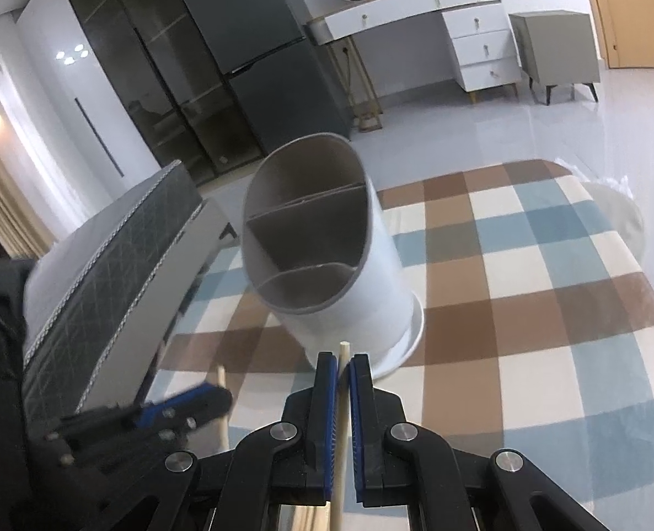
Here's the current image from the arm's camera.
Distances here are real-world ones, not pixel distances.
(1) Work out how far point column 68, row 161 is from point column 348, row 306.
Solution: 285.0 cm
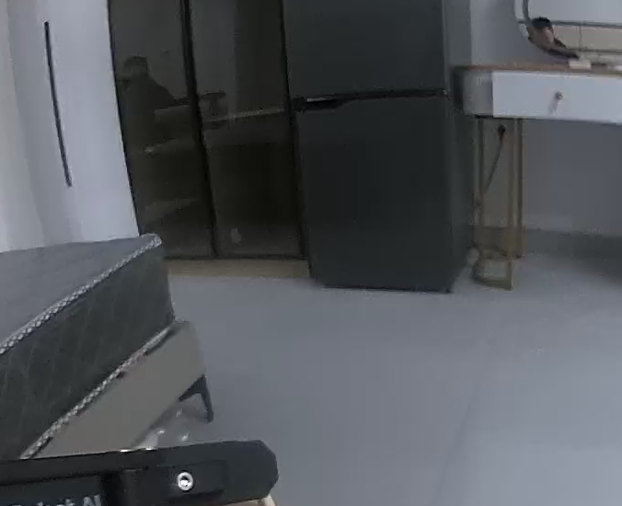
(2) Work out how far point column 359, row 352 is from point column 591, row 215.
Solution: 114.8 cm
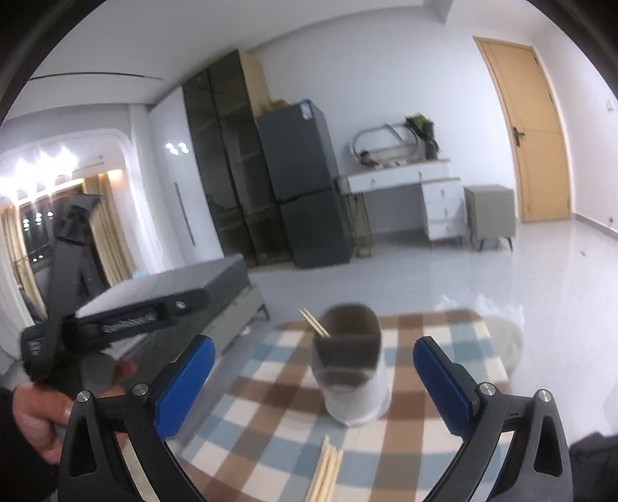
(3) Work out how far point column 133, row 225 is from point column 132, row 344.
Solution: 343.9 cm
